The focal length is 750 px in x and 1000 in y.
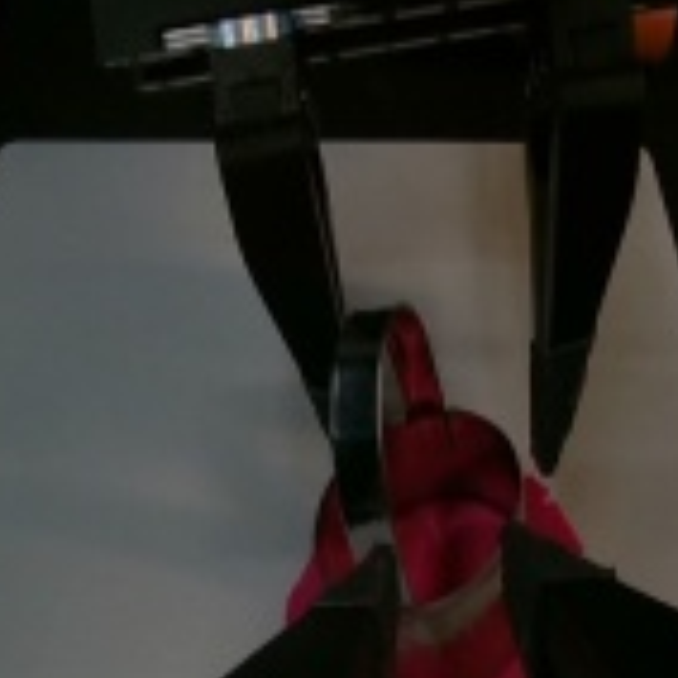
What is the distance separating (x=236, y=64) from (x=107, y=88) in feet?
0.58

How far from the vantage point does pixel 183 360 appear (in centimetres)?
26.1

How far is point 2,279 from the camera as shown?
0.920 feet

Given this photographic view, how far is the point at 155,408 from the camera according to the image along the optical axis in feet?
0.83

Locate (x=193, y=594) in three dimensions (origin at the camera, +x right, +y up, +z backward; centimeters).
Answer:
(-4.2, -5.6, -22.0)

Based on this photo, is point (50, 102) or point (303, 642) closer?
point (303, 642)

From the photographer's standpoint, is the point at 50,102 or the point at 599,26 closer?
the point at 599,26

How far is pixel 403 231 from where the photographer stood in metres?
0.29

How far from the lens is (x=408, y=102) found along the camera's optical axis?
32.3 centimetres

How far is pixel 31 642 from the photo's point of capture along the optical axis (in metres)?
0.21

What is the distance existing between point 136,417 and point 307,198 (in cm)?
10.3

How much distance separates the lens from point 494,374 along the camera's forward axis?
0.833ft

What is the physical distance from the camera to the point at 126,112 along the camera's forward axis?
323 millimetres

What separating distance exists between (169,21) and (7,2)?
230mm

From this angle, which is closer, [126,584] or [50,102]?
[126,584]

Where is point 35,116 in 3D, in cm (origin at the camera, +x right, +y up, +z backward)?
(-11.9, 6.5, -32.3)

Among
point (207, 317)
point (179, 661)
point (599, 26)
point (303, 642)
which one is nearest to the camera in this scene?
point (303, 642)

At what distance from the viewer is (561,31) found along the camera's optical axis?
160mm

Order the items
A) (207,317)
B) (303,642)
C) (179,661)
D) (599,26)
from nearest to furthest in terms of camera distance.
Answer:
1. (303,642)
2. (599,26)
3. (179,661)
4. (207,317)

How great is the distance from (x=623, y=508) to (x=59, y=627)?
171mm

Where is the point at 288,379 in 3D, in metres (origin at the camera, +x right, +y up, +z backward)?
(-0.016, -0.011, -0.256)

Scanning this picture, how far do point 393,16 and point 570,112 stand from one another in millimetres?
41

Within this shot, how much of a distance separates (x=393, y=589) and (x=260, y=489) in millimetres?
107
